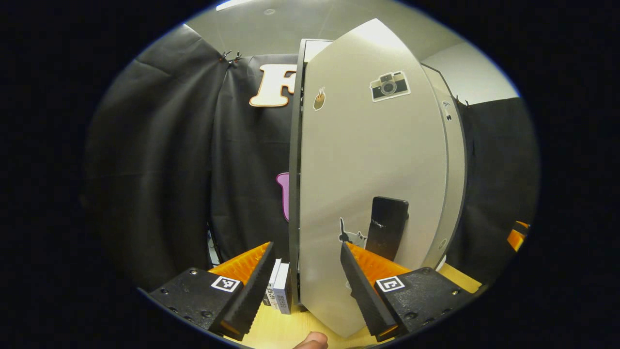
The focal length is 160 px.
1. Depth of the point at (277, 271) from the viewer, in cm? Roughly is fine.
Roughly 41 centimeters from the viewpoint.
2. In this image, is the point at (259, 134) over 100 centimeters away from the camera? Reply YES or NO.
NO
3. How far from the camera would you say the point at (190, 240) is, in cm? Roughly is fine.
The camera is 41 centimeters from the point at (190, 240).
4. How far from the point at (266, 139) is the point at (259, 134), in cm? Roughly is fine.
Estimated: 4 centimeters.
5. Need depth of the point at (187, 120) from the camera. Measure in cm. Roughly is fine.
Estimated at 40 centimeters.
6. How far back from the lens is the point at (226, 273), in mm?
It's 74 millimeters away.
